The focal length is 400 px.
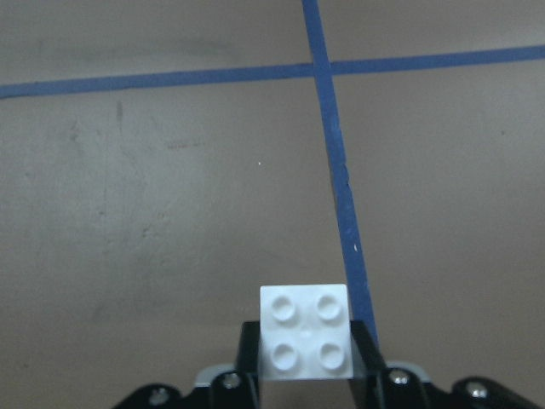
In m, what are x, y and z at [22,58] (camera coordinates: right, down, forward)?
(-0.154, -0.089, 0.241)

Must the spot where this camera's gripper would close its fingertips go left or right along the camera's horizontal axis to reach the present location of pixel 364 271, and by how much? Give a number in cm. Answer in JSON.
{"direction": "right", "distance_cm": 3.3}

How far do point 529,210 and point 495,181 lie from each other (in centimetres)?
2.2

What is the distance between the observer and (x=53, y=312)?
0.616 ft

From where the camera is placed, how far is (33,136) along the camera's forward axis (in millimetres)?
221

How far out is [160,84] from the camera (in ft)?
0.768

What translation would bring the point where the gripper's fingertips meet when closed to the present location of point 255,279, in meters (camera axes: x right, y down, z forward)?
(-0.021, -0.021, 0.033)

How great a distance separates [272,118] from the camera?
22.6cm

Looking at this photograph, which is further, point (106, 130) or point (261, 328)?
point (106, 130)

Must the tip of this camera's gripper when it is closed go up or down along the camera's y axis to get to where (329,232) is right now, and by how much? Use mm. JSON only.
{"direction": "up", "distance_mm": 44}

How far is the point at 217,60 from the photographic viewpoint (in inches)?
9.48

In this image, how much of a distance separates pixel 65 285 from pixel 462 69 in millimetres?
251

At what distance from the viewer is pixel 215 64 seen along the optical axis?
24.0 cm

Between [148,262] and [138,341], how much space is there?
0.122 feet

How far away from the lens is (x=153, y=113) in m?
0.227

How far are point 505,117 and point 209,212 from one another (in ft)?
0.579

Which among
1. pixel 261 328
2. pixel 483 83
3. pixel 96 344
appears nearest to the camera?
pixel 261 328

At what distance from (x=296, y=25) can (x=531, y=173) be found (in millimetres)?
163

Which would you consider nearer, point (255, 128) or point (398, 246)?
point (398, 246)

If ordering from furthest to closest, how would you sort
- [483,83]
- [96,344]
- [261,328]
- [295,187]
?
[483,83] → [295,187] → [96,344] → [261,328]

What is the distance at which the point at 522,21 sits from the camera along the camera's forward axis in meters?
0.253

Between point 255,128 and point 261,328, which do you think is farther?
point 255,128

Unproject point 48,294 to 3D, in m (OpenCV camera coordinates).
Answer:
(-0.109, 0.043, 0.191)

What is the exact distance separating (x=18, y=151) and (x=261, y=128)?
13.5 centimetres

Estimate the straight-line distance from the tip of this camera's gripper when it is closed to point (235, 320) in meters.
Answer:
0.040

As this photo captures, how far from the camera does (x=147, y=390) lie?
4.15 inches

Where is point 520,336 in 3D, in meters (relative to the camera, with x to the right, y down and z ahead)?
(0.115, 0.062, 0.184)
